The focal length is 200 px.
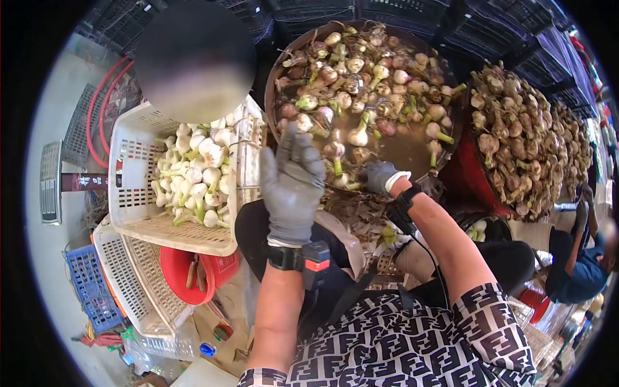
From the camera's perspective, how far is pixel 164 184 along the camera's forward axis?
1.655ft

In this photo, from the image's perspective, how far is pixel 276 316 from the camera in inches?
10.07

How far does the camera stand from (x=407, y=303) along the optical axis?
31.1 cm

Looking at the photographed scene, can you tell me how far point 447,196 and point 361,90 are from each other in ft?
2.275

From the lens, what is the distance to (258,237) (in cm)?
27.4

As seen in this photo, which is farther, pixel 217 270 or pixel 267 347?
pixel 217 270

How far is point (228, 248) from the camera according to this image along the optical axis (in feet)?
1.071

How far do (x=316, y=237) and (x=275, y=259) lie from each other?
11.3 cm

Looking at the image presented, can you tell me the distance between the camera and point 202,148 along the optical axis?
1.372 ft

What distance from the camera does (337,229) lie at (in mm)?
581

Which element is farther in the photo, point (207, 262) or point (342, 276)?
point (207, 262)

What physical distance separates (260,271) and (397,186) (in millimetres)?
290

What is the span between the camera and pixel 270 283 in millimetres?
267

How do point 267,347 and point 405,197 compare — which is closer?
point 267,347

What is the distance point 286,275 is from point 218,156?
31.6 centimetres

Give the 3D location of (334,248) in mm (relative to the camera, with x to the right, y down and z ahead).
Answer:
(16, 113, 408)

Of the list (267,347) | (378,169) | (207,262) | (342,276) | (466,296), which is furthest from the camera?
(207,262)

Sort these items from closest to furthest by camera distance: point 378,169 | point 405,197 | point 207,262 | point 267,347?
1. point 267,347
2. point 405,197
3. point 378,169
4. point 207,262

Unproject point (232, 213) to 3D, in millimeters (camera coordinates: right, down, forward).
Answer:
(-169, 33, 321)

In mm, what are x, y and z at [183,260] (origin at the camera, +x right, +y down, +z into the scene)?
(-545, 250, 572)

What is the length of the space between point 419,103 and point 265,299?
62.6 centimetres

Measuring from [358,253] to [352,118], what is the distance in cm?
39.0

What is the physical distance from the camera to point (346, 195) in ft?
2.021
